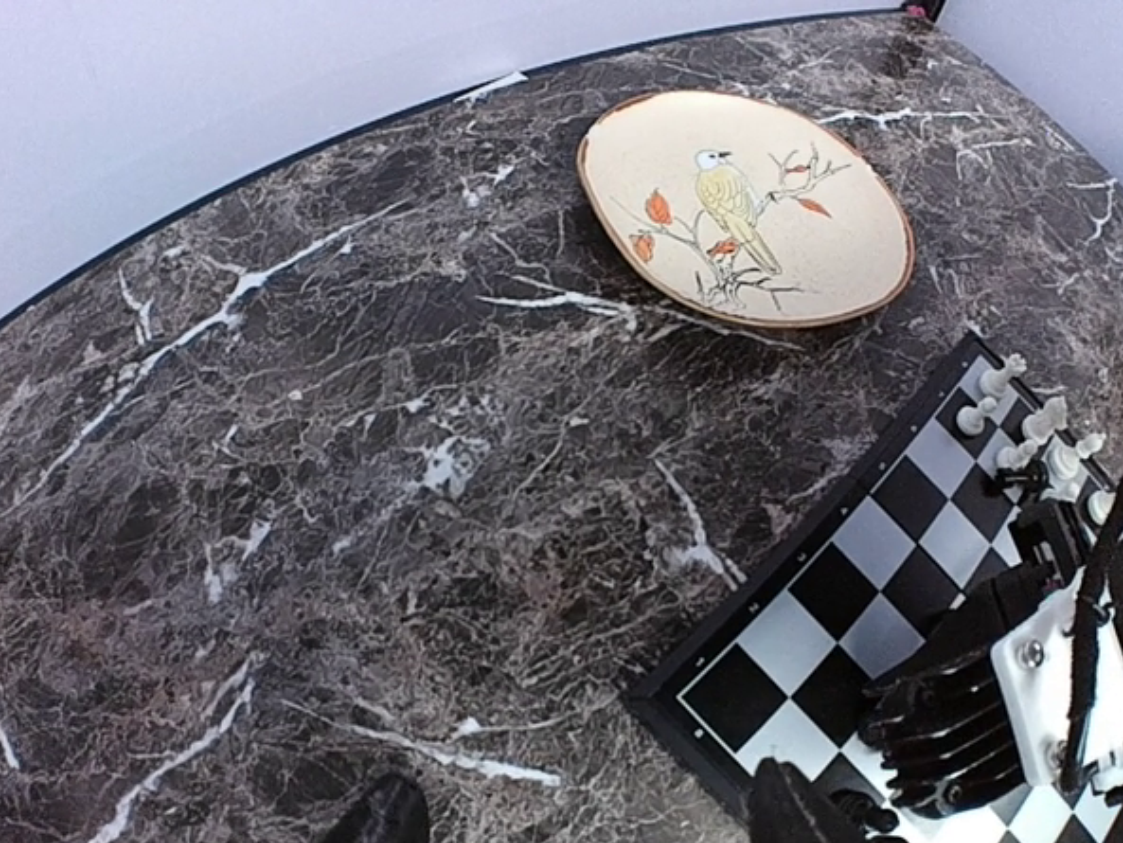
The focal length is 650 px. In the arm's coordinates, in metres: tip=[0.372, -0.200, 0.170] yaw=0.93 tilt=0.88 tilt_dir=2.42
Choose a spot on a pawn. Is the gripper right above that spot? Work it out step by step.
Pawn: pixel (972, 417)
Spot straight below the gripper: (548, 776)
Offset right in the picture ≈ 0.214 m
Offset up in the picture ≈ 0.153 m
Picture right, in the arm's axes = (cos(yaw), sin(yaw)) = (cos(0.93), sin(0.93)) = (0.598, 0.802)
Picture up, in the arm's axes = (-sin(yaw), cos(yaw)) = (-0.802, 0.598)
Move = offset right × picture right + offset up × picture up = 0.214 × (0.598, 0.802) + 0.153 × (-0.802, 0.598) = (0.005, 0.263) m
Goal = tip + move = (0.372, -0.200) + (0.005, 0.263) = (0.377, 0.063) m
Distance to move = √(0.005² + 0.263²) = 0.263 m
Lined up (within 0.02 m)? 0.263 ≥ 0.02, so no
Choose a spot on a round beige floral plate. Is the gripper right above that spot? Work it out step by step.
Round beige floral plate: pixel (739, 207)
Spot straight below the gripper: (548, 776)
Offset right in the picture ≈ 0.107 m
Offset up in the picture ≈ 0.293 m
Picture right, in the arm's axes = (cos(yaw), sin(yaw)) = (cos(0.93), sin(0.93)) = (0.598, 0.802)
Picture up, in the arm's axes = (-sin(yaw), cos(yaw)) = (-0.802, 0.598)
Move = offset right × picture right + offset up × picture up = 0.107 × (0.598, 0.802) + 0.293 × (-0.802, 0.598) = (-0.171, 0.261) m
Goal = tip + move = (0.372, -0.200) + (-0.171, 0.261) = (0.201, 0.061) m
Distance to move = √((-0.171)² + 0.261²) = 0.312 m
Lined up (within 0.02 m)? 0.312 ≥ 0.02, so no
